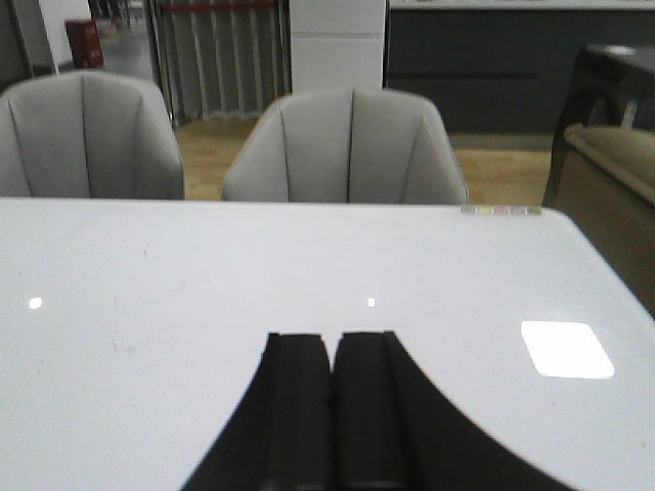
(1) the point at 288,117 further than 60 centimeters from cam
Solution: yep
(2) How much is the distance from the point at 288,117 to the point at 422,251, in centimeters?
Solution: 42.7 centimeters
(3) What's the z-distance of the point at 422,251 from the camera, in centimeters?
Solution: 76.6 centimeters
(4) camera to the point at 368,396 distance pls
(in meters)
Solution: 0.092 meters
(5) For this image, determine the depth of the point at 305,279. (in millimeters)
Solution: 694 millimeters
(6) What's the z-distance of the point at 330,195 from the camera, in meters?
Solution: 1.051 meters
